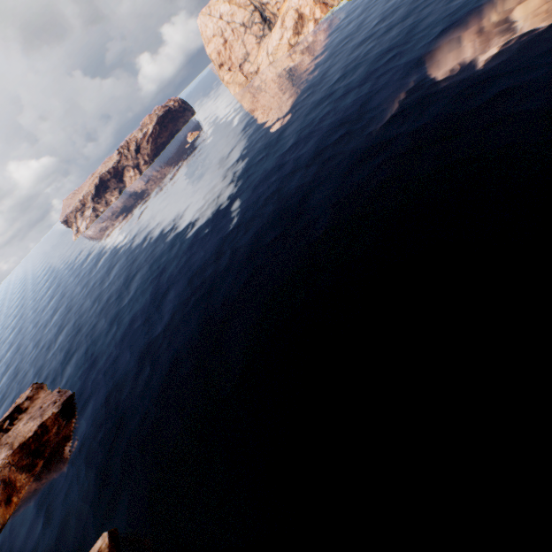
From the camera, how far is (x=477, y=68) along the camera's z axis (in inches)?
1308

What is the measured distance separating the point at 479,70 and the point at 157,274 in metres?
58.1

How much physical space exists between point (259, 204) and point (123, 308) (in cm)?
3482

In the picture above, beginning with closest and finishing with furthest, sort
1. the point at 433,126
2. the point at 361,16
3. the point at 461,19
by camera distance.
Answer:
1. the point at 433,126
2. the point at 461,19
3. the point at 361,16

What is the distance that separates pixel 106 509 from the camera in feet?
93.7

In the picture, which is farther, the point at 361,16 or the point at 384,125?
the point at 361,16

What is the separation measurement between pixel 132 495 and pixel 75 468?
1403 centimetres

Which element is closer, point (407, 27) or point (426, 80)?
point (426, 80)

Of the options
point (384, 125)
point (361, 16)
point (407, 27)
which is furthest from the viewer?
point (361, 16)

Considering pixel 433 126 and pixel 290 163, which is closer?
pixel 433 126

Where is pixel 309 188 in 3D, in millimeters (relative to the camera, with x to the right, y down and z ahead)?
(4730, -12516, 40513)

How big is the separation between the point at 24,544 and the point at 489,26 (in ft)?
281

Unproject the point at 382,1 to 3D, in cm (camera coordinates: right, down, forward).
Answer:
(2691, -6949, 7128)

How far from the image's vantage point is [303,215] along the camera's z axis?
123ft

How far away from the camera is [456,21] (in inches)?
1676

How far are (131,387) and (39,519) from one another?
55.8ft

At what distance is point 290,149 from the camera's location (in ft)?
172

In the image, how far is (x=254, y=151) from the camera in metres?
63.9

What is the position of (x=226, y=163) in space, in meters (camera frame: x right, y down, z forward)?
(-12.43, -28.52, 71.53)

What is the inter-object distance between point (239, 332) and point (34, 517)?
113ft

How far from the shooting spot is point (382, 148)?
116 feet

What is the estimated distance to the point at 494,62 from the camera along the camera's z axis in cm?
3205

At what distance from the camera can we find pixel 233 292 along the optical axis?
1454 inches
